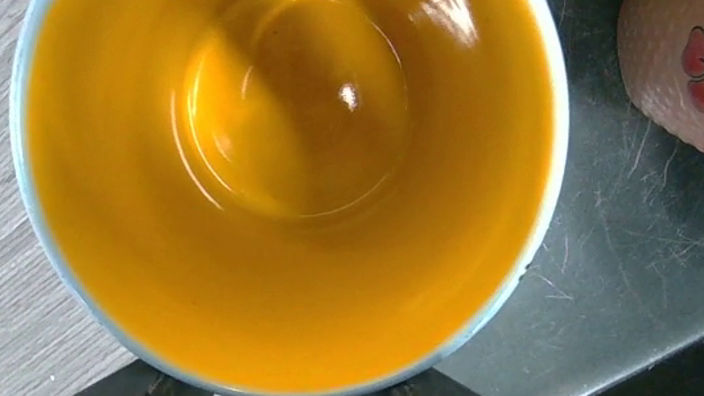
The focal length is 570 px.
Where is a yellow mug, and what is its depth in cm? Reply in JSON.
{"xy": [291, 102], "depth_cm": 14.1}
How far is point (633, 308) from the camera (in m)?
0.213
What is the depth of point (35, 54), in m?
0.086
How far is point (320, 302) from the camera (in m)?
0.113
